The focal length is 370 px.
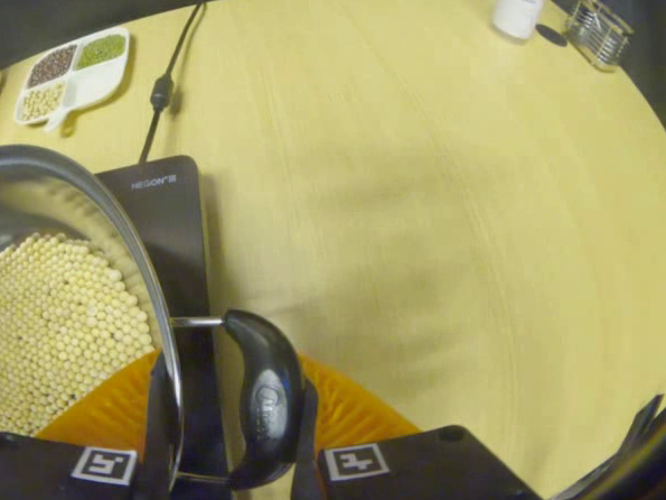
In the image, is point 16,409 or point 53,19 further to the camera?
point 53,19

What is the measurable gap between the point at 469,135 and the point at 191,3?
408mm

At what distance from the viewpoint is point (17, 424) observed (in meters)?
0.15

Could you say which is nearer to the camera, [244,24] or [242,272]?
[242,272]

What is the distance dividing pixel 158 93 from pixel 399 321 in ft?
0.96

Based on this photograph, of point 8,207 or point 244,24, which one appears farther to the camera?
point 244,24

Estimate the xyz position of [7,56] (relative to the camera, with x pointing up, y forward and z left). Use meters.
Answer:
(0.333, 0.295, 0.470)

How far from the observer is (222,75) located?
304 mm

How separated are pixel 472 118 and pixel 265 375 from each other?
31.1 cm

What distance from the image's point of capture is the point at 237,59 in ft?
1.02

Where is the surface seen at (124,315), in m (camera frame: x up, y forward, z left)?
(-0.047, 0.182, 0.118)

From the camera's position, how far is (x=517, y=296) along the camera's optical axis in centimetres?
25.9

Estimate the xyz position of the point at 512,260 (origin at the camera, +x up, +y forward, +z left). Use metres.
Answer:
(-0.014, 0.267, -0.148)

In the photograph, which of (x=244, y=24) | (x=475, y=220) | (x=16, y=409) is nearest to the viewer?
(x=16, y=409)

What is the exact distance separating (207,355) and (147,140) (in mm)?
209

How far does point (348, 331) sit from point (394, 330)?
32 mm

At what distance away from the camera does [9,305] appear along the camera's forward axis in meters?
0.18

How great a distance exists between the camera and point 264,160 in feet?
0.91

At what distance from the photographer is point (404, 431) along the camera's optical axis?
0.10 m

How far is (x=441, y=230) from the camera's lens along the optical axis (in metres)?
0.27

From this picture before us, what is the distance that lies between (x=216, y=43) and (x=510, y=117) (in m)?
0.33

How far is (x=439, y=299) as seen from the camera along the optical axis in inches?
9.95

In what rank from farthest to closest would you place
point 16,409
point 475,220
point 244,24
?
point 244,24
point 475,220
point 16,409
